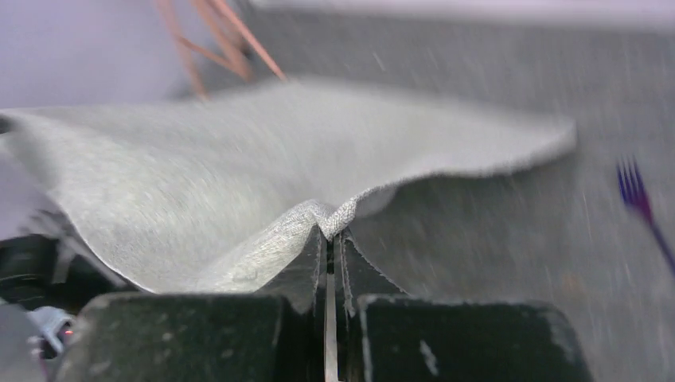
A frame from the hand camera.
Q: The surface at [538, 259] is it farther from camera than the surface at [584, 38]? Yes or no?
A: no
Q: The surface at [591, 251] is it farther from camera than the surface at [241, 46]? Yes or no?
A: no
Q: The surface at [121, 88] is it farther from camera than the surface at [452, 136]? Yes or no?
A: yes
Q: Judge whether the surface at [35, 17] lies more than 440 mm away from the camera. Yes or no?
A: yes
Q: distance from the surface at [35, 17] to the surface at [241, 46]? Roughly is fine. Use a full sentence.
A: distance from the surface at [35, 17] to the surface at [241, 46] is roughly 376 mm
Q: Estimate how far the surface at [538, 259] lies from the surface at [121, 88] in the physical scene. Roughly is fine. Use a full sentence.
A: The estimated distance from the surface at [538, 259] to the surface at [121, 88] is 880 mm.
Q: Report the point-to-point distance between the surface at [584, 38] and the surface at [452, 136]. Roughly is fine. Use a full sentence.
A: The surface at [584, 38] and the surface at [452, 136] sit about 268 mm from each other.
